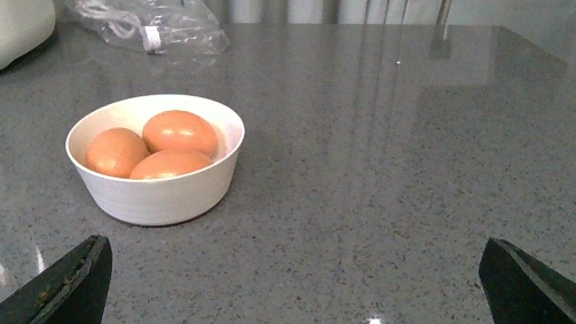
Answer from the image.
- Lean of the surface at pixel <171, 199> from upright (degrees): 15
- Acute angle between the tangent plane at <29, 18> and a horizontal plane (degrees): 88
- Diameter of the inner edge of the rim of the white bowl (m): 0.111
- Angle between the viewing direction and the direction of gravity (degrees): 58
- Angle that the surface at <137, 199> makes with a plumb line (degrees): 15
